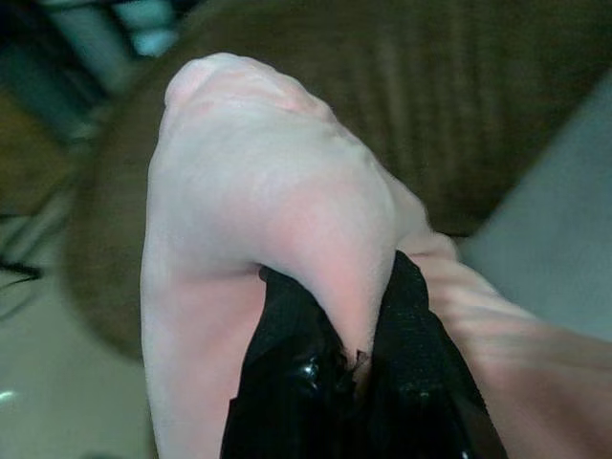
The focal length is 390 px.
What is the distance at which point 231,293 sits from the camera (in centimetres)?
10.4

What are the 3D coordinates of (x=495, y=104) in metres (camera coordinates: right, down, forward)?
(0.213, -0.139, 0.441)

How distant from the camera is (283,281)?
0.073 meters

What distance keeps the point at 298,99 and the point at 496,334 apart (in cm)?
9.9

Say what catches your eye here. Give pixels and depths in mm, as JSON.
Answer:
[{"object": "fabric", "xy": [316, 268], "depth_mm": 65}]

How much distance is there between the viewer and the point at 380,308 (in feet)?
0.215

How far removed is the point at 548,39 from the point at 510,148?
0.116 metres

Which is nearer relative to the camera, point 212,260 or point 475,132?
point 212,260

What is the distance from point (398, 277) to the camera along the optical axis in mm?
71

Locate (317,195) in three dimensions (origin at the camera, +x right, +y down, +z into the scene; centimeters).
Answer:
(0.2, -0.5, 6.8)

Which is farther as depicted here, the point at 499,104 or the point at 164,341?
the point at 499,104

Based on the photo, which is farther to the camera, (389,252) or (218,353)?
(218,353)

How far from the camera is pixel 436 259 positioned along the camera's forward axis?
14.0cm

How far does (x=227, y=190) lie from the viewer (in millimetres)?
85

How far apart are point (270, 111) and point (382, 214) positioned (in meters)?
0.063

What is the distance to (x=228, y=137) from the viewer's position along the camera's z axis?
0.103 m

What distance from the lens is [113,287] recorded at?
0.457 metres
